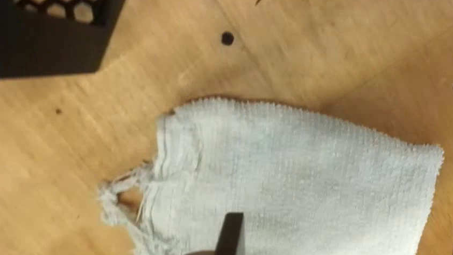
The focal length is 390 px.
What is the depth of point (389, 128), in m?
0.30
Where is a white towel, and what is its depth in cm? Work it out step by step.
Position in the image: (328, 184)
Opposite edges: (135, 169), (419, 239)
Span in pixels = sqrt((419 - 135)^2 + (239 - 169)^2) = 292 px
Physical span ≈ 22.8 cm
Depth = focal length * physical span / span in pixels = 390 * 22.8 / 292 = 30.5 cm
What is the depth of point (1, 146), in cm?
29.5
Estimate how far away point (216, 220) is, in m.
0.30
